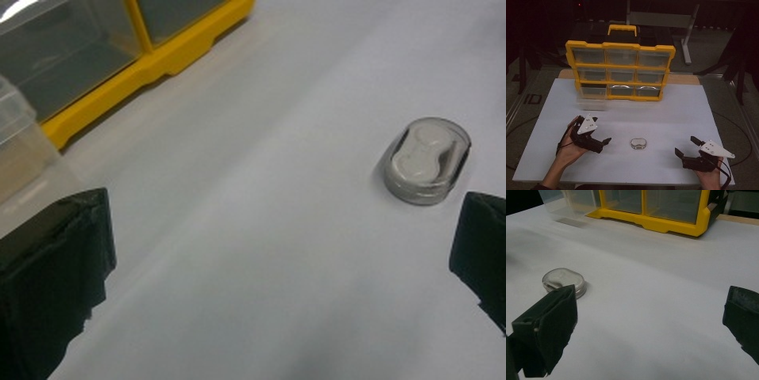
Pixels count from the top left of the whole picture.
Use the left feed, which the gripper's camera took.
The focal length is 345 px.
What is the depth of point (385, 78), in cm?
28.6
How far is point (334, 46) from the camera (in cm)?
32.1
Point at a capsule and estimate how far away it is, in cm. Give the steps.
Pixel: (426, 160)
Edge pixels: (392, 143), (457, 176)
Apparent size = sqrt((457 - 392)^2 + (176 - 143)^2) = 73 px
Real size: about 4.2 cm
Distance = focal length * real size / apparent size = 345 * 4.2 / 73 = 19.8 cm
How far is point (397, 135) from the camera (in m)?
0.25
